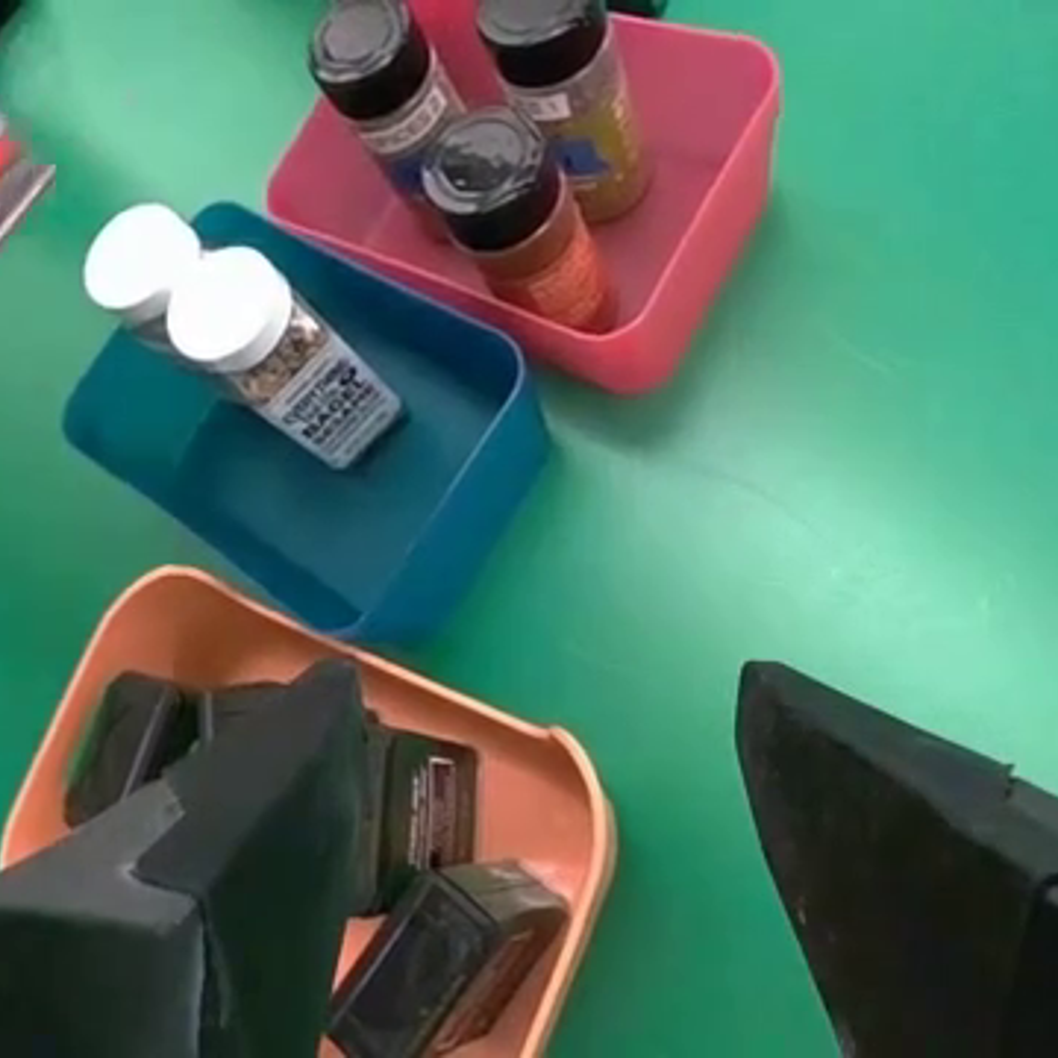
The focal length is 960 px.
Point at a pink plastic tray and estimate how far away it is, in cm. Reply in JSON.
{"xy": [706, 116], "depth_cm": 37.7}
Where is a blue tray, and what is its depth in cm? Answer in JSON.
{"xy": [360, 542], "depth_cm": 41.5}
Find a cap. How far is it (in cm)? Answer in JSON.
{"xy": [230, 307], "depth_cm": 33.9}
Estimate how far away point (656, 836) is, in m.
0.340
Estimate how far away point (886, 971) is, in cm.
7.5
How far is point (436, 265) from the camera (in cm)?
44.3
